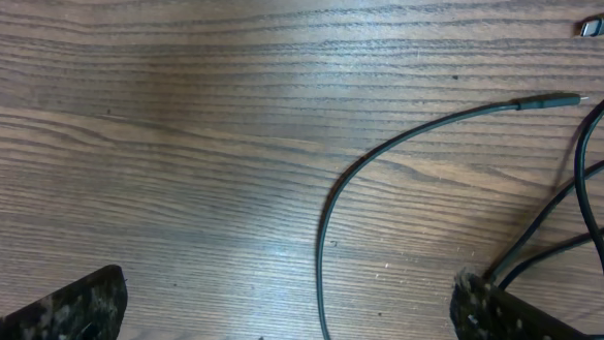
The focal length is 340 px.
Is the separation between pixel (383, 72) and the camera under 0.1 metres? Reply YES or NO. NO
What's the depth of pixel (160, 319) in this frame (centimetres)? approximately 25.0 centimetres
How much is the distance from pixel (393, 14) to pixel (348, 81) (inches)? approximately 1.7 inches
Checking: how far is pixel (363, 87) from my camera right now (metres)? approximately 0.202 metres
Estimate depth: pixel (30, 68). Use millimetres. approximately 184 millimetres
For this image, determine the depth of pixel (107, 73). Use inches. approximately 7.4 inches
